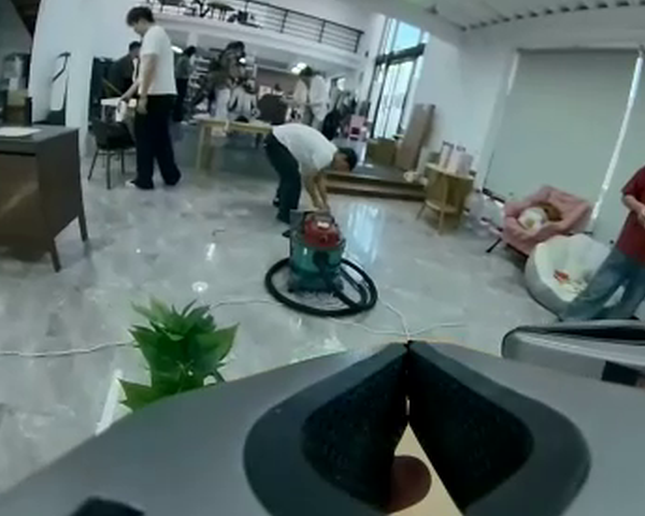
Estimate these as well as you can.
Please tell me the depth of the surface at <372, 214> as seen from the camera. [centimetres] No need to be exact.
317 cm
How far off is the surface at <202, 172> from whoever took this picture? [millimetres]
3445 mm
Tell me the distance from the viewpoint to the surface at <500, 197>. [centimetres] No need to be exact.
308 cm
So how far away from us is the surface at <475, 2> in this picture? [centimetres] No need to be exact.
214 cm
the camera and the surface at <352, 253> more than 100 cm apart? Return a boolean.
true
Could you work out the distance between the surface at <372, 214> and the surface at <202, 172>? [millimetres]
2153 mm
